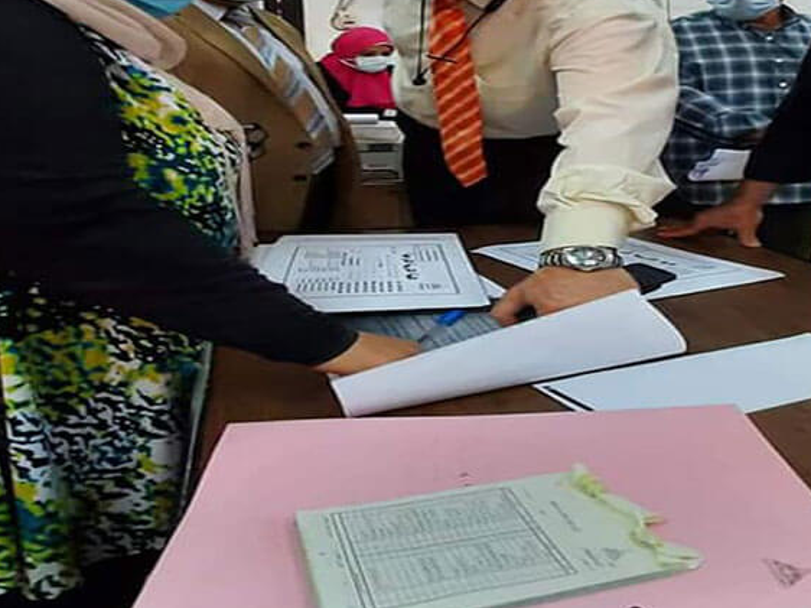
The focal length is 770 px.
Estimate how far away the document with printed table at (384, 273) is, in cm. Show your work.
Edges: (259, 272), (477, 272)
True span ≈ 31.1 cm
Apparent span = 477 - 259 = 218 px
Distance from the camera = focal length · true span / apparent span = 770 · 31.1 / 218 = 109.8 cm
